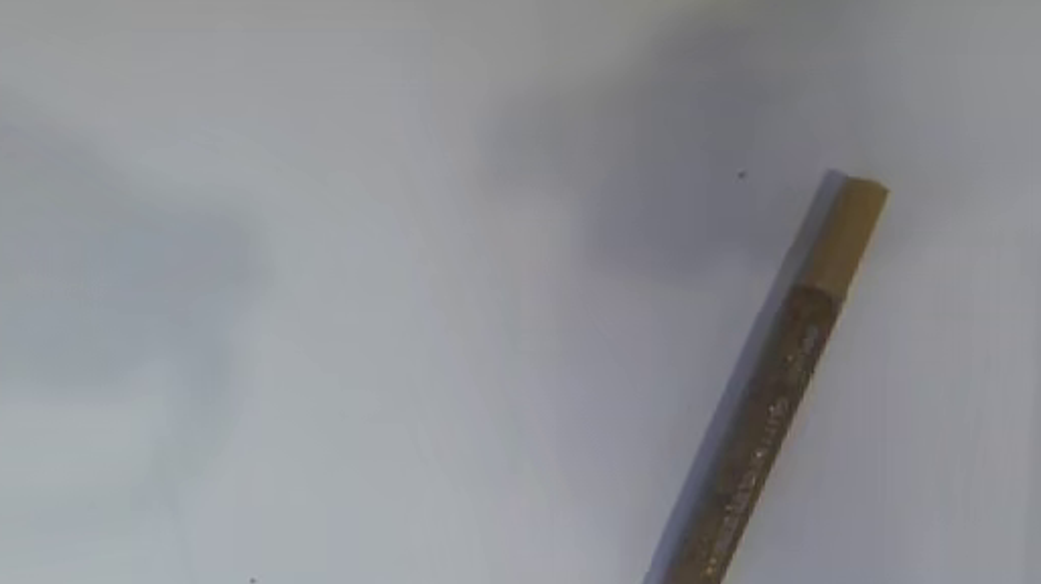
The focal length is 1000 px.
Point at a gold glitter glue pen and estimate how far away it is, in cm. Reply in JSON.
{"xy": [808, 313], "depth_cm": 27.1}
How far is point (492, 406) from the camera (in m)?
0.275
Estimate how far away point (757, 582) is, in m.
0.290
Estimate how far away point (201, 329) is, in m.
0.265
